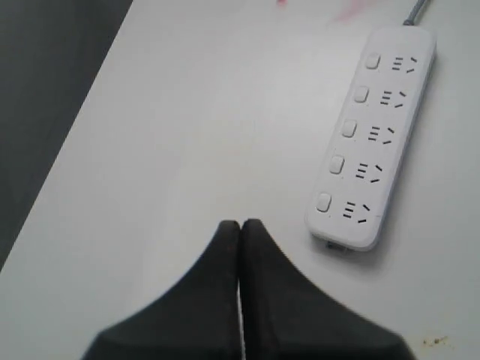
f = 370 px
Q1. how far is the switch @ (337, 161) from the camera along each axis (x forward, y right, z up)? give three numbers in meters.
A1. (0.382, 0.103, 0.002)

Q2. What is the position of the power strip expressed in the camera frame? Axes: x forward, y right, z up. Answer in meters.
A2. (0.363, 0.108, -0.040)

